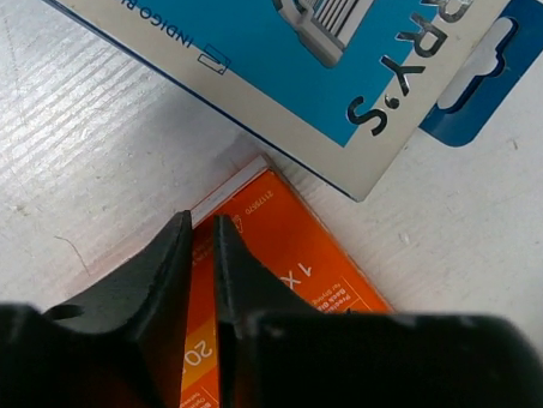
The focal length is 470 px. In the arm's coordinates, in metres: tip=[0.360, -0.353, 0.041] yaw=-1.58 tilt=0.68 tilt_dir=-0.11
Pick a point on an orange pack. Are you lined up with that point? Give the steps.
Orange pack: at (275, 222)
Going straight down, the gripper lands at: (202, 198)
Error right in the image ≈ 0.023 m
Error up in the image ≈ -0.002 m
Image right, in the arm's axes = (cos(yaw), sin(yaw)) = (cos(-1.58), sin(-1.58)) = (-0.009, -1.000)
Image up, in the arm's axes = (-sin(yaw), cos(yaw)) = (1.000, -0.009)
Move = error right · image right + error up · image up = 0.023 · (-0.009, -1.000) + (-0.002) · (1.000, -0.009) = (-0.002, -0.023) m
New position = tip + move = (0.360, -0.353) + (-0.002, -0.023) = (0.358, -0.376) m
Length of the move = √((-0.002)² + (-0.023)²) = 0.023 m
Lined up (within 0.02 m)? 0.023 ≥ 0.02, so no
